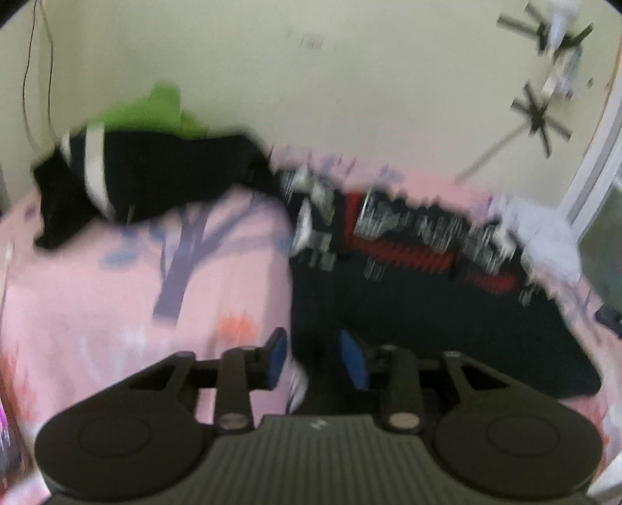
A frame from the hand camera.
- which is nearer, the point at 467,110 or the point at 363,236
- The nearer one is the point at 363,236.
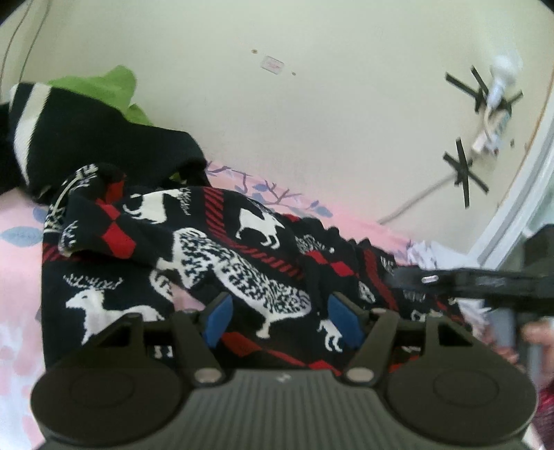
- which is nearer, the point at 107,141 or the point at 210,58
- The nearer one is the point at 107,141.
